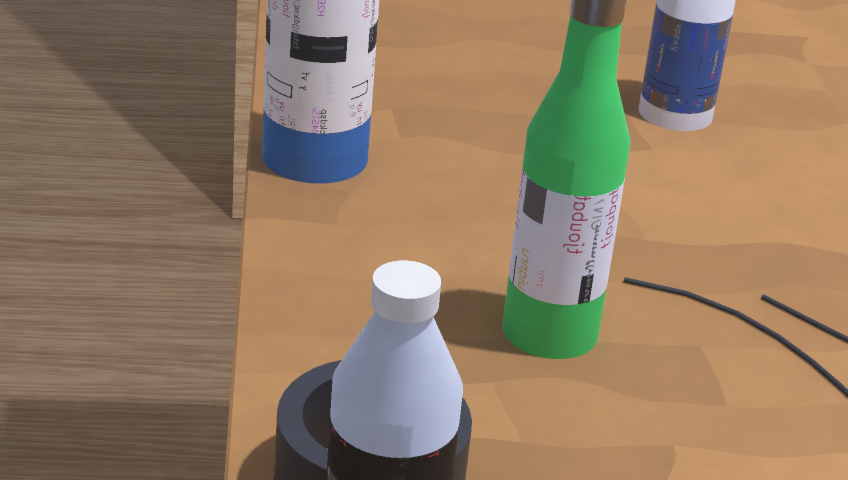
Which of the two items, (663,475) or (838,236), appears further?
(838,236)

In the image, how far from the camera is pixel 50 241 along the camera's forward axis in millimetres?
2412

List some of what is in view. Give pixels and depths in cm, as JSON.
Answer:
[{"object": "bottle", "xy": [396, 386], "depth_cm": 73.1}]

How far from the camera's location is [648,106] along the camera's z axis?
4.194 feet

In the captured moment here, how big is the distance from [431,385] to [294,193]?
435 millimetres

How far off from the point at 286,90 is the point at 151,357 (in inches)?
44.40

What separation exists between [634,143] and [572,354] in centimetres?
28.8

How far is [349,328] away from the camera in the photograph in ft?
3.342

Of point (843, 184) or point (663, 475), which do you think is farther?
point (843, 184)

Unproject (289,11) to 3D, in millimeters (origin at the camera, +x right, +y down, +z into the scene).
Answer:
(-89, -151, 1100)

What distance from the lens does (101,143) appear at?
2.665 m

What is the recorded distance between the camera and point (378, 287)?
72.1cm

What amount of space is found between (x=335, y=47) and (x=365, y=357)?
1.363 ft

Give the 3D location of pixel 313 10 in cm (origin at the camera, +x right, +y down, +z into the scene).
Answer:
(-7.3, -15.1, 109.3)

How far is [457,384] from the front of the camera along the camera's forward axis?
752 mm

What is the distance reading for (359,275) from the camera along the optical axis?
3.508 ft

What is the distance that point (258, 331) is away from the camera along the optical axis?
1.008 m

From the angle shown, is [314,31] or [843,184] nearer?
[314,31]
